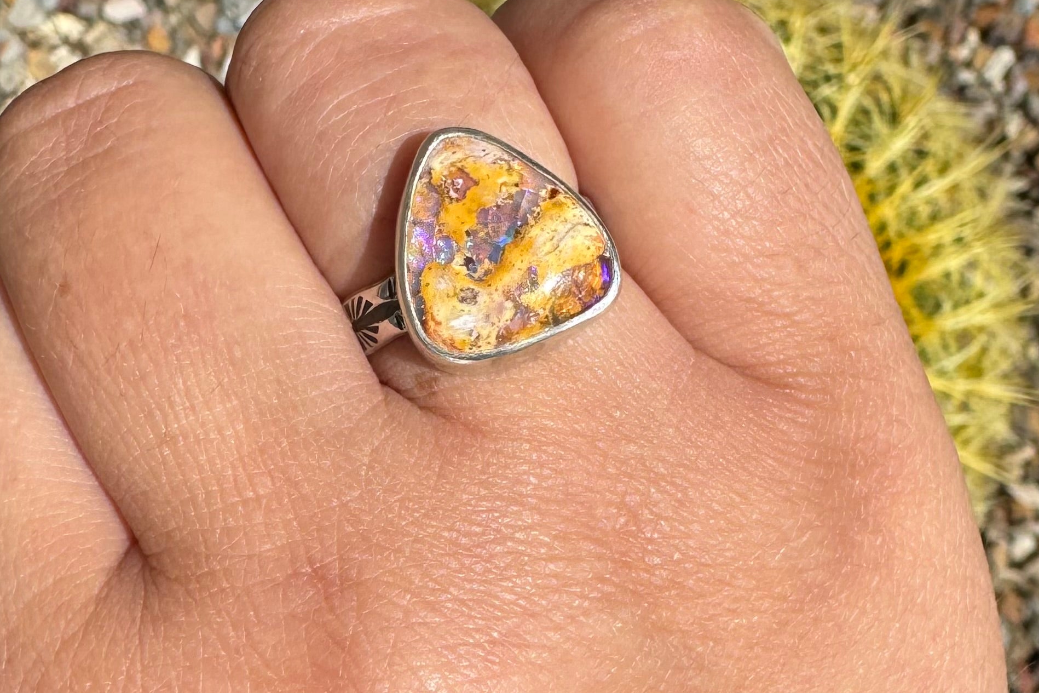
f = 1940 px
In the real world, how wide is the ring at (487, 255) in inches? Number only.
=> 0.8
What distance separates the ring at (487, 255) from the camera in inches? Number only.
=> 5.8
